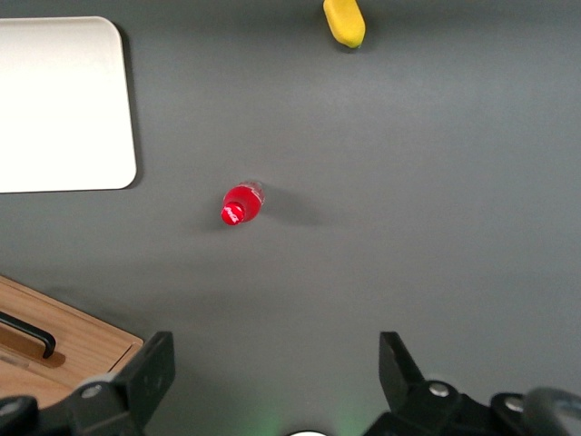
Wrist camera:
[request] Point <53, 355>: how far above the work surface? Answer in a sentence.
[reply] Measured up from the work surface, point <53, 355> is at 0.125 m.
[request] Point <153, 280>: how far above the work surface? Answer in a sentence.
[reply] Relative to the work surface, the height of point <153, 280> is 0.000 m.
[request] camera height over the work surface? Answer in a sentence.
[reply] The lens's height over the work surface is 0.609 m.
